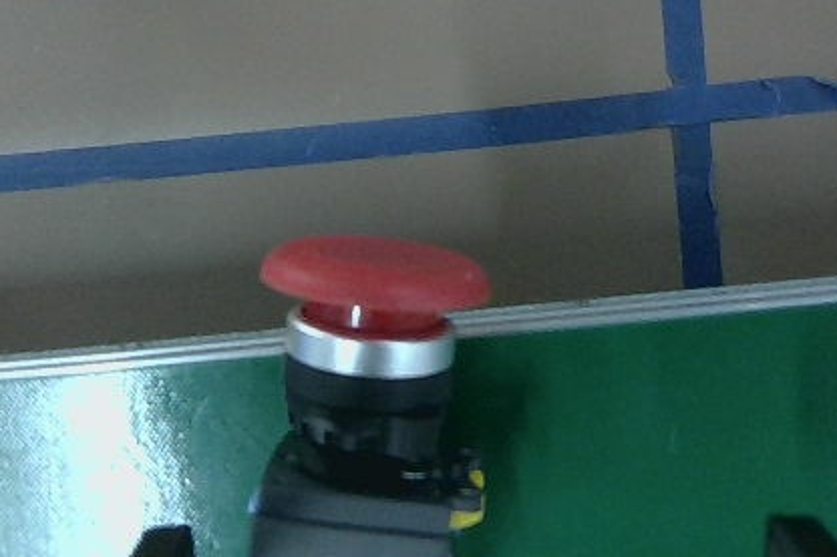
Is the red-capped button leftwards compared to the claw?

Yes

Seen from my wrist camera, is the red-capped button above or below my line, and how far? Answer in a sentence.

You need 4.2 cm up.

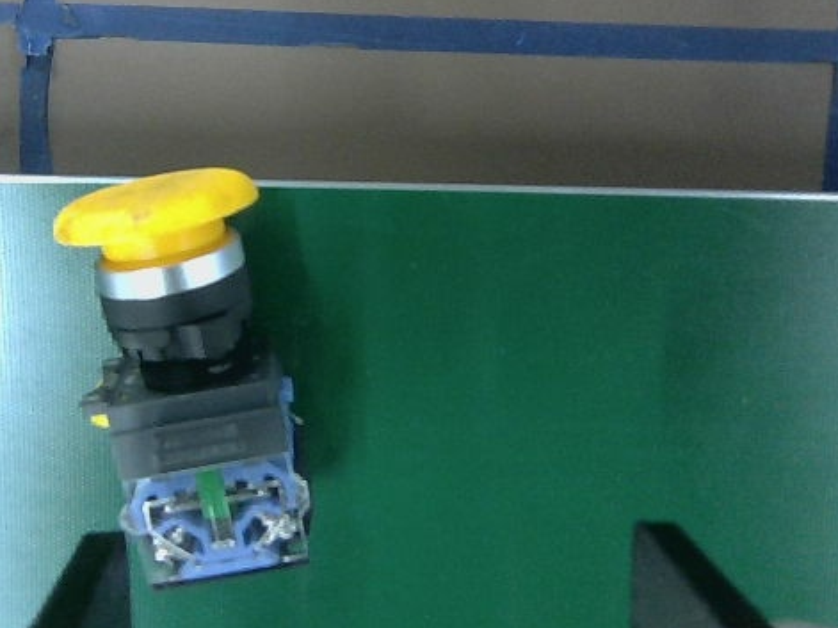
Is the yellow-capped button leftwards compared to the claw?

Yes

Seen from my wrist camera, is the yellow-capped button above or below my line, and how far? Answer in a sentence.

You need 6.3 cm up.

